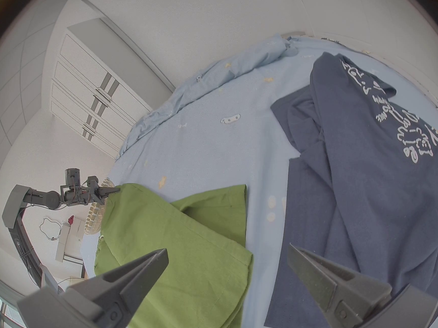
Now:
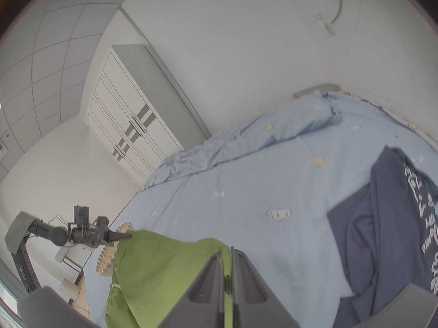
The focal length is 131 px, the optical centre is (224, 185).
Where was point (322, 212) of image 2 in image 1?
[266, 107]
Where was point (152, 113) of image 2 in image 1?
[115, 80]
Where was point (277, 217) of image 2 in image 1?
[229, 121]
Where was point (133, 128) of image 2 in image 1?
[99, 101]
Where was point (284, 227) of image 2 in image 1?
[233, 126]
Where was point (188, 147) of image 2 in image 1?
[156, 106]
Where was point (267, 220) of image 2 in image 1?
[220, 126]
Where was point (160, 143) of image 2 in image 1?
[127, 108]
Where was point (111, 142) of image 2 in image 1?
[79, 122]
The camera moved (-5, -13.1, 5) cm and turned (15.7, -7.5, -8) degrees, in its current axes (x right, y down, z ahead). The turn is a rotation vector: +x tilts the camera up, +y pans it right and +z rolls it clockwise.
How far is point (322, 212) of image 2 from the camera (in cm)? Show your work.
In image 1: (266, 107)
Lens distortion: too large to triangulate
Estimated depth ≈ 21.5 cm
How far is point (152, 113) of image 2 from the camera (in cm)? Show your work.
In image 1: (115, 80)
Lens distortion: too large to triangulate
Estimated depth ≈ 114.9 cm
